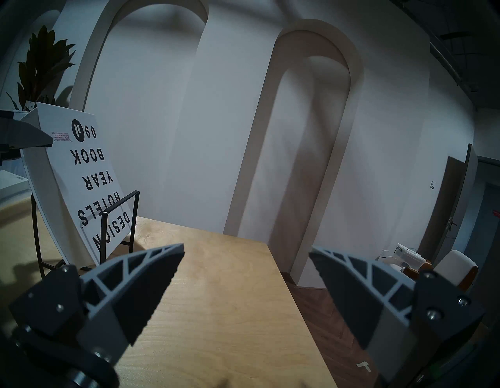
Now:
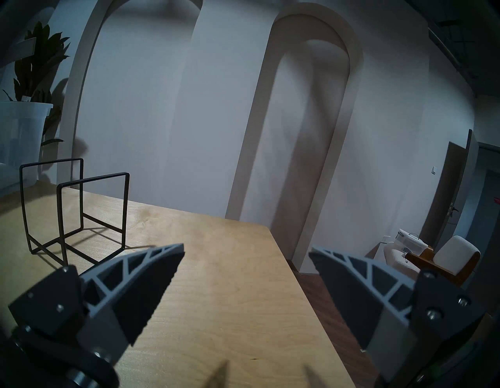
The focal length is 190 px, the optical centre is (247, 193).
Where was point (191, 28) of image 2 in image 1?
[196, 41]
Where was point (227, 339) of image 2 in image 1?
[225, 358]
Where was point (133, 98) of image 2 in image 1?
[137, 108]
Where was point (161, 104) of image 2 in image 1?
[164, 115]
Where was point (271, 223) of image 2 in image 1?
[270, 237]
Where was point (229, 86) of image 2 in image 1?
[232, 100]
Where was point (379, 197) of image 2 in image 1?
[378, 212]
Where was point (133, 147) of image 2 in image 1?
[135, 156]
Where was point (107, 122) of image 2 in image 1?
[110, 131]
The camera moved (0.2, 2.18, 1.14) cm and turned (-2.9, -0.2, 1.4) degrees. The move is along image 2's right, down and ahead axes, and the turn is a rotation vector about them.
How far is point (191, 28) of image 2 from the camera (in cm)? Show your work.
Match in image 1: (196, 41)
Lens distortion: too large to triangulate
Depth ≈ 120.7 cm
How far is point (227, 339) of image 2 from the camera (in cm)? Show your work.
Match in image 1: (225, 358)
Lens distortion: too large to triangulate
Depth ≈ 21.4 cm
